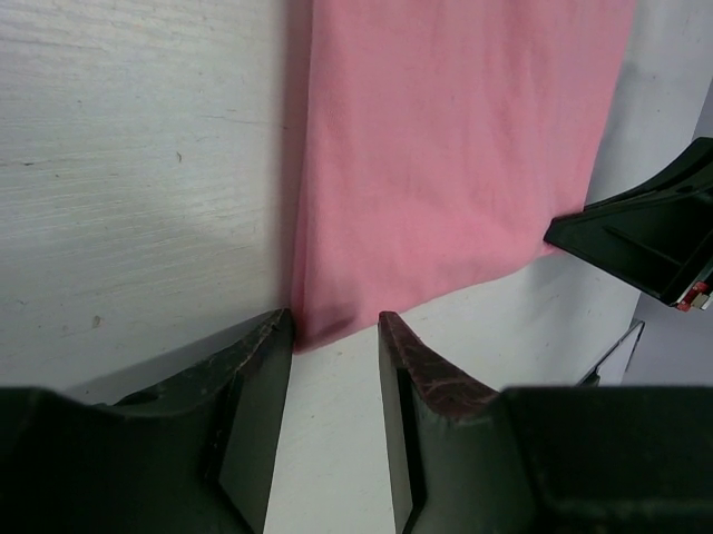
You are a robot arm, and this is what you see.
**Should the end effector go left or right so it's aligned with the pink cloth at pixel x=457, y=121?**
right

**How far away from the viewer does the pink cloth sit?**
168 millimetres

